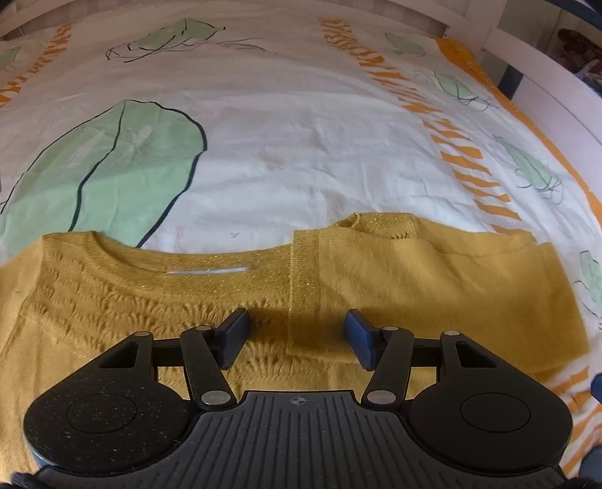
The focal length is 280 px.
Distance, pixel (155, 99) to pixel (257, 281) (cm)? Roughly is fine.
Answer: Roughly 28 cm
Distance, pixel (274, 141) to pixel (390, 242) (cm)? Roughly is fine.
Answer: Roughly 14 cm
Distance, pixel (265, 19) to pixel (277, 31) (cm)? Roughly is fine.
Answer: Roughly 11 cm
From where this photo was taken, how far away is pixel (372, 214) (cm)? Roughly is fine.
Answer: Roughly 20 cm
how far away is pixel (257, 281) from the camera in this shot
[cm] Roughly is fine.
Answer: Roughly 16 cm
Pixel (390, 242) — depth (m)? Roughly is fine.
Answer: Roughly 0.19 m
